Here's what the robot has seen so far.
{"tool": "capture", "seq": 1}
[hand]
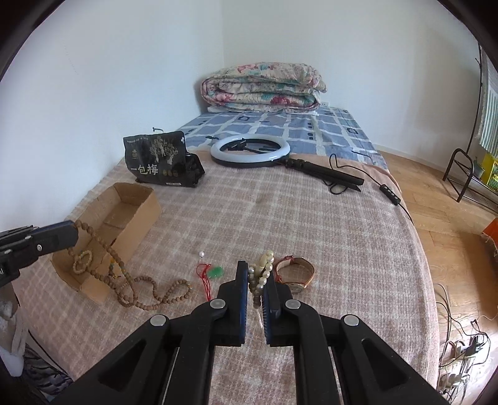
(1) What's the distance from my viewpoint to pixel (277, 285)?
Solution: Estimated at 96 mm.
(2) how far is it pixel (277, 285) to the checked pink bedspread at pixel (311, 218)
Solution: About 294 mm, straight-line.
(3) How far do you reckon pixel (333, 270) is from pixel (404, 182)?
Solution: I get 1275 mm.
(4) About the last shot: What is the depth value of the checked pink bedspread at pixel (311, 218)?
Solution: Roughly 368 mm from the viewpoint.
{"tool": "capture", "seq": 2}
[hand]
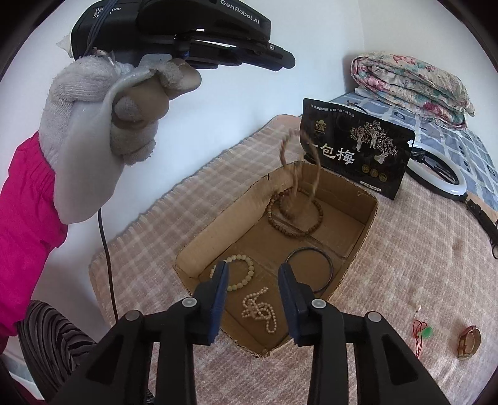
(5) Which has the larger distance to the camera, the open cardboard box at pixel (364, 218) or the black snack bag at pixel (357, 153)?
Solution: The black snack bag lies farther out.
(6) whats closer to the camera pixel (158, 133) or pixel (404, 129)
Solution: Pixel (404, 129) is closer to the camera.
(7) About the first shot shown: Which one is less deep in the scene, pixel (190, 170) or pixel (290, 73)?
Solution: Pretty sure it's pixel (190, 170).
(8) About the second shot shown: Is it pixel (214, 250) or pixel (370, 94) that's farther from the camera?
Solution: Pixel (370, 94) is farther.
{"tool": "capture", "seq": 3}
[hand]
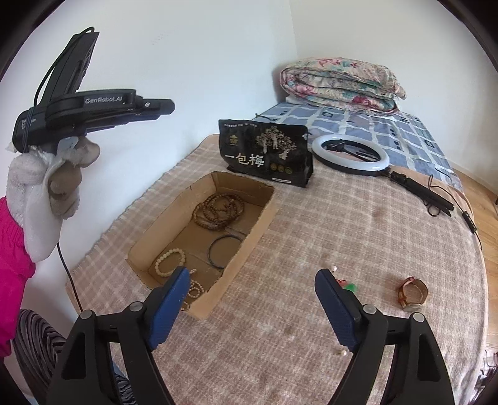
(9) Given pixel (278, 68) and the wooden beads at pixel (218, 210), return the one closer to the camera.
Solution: The wooden beads at pixel (218, 210) is the nearer one.
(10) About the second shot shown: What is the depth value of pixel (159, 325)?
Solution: Maybe 64 mm.
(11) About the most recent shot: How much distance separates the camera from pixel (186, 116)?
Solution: It's about 576 mm away.
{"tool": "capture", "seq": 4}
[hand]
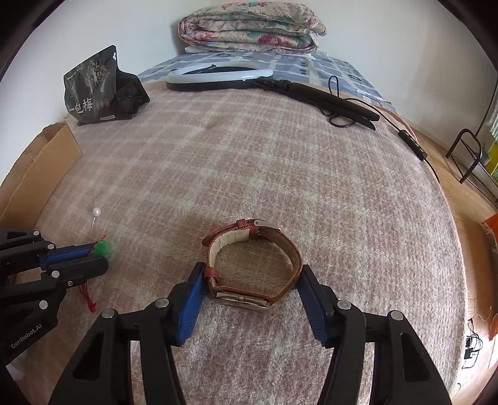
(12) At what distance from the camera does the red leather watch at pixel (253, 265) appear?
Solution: Approximately 128 mm.
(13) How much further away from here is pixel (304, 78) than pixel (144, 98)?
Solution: 155 mm farther.
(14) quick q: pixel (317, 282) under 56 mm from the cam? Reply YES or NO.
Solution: NO
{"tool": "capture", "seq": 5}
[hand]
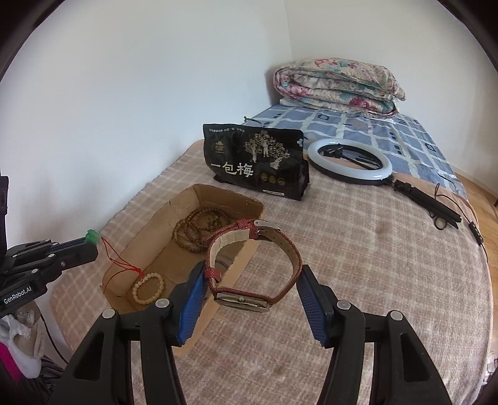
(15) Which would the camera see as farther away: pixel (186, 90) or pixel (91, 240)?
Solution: Pixel (186, 90) is the farther one.
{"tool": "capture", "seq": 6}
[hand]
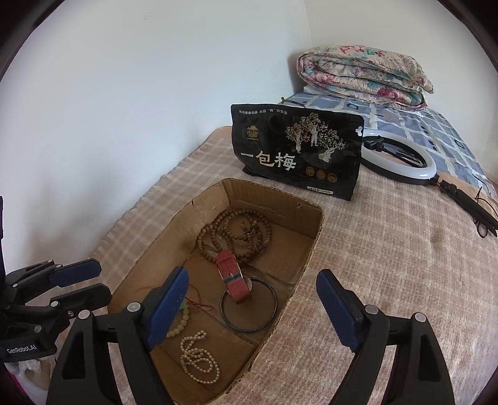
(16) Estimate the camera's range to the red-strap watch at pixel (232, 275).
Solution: The depth is 182 mm.
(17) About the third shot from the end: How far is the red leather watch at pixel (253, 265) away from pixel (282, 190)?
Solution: It's about 71 mm.
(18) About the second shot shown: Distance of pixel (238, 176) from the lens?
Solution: Approximately 423 mm.
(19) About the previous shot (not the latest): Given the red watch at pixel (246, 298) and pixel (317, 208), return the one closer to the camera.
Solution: That would be the red watch at pixel (246, 298).
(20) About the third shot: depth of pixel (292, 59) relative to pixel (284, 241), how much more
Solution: I'd say 737 mm.
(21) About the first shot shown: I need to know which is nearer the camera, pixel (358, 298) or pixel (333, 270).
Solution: pixel (358, 298)
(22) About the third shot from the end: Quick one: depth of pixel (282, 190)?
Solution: Pixel (282, 190) sits about 164 mm away.
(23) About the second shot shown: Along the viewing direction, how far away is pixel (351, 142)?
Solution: About 313 mm.
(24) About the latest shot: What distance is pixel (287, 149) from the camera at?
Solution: Roughly 309 mm from the viewpoint.
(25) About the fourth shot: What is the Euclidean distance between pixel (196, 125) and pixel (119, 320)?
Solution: About 234 mm apart.
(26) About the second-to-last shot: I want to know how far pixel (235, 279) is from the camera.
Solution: It's roughly 264 mm from the lens.
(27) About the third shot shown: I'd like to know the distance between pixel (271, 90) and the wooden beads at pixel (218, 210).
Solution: I'd say 974 mm.
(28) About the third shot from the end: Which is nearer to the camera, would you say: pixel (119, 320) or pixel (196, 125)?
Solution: I'd say pixel (119, 320).
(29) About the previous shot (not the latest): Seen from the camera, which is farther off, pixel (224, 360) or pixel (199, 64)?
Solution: Pixel (199, 64) is farther.
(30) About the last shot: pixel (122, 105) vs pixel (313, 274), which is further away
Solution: I'd go with pixel (122, 105).
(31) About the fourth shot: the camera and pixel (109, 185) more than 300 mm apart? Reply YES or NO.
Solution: NO
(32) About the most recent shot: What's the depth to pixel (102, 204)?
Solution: Around 339 mm.
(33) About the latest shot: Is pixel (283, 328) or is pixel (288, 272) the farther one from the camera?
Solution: Pixel (288, 272), it's more distant.
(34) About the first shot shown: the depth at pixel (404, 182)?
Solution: About 1035 mm.
